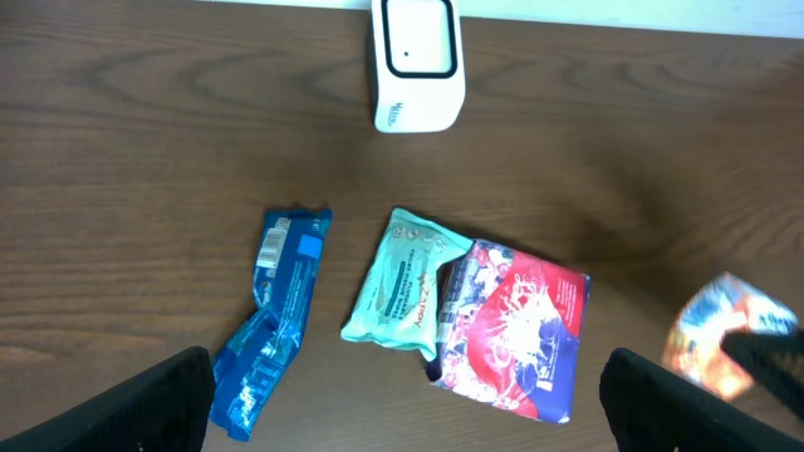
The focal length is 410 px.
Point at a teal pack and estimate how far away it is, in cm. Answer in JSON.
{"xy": [395, 322], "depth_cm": 33.3}
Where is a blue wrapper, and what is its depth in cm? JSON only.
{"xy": [258, 353], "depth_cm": 30.3}
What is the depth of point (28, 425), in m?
0.281
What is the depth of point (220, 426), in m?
0.295
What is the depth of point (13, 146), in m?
0.336
